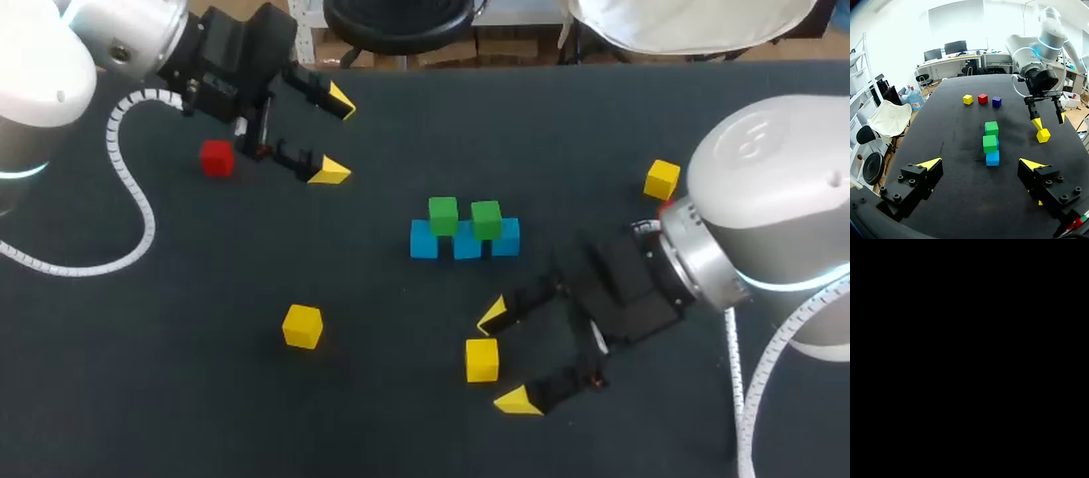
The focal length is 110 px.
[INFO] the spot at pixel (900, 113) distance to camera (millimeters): 1218
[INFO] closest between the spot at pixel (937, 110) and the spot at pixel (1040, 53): spot at pixel (1040, 53)
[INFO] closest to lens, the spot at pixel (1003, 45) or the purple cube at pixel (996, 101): purple cube at pixel (996, 101)
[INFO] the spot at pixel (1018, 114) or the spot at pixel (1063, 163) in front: spot at pixel (1063, 163)
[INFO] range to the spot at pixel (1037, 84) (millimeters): 233
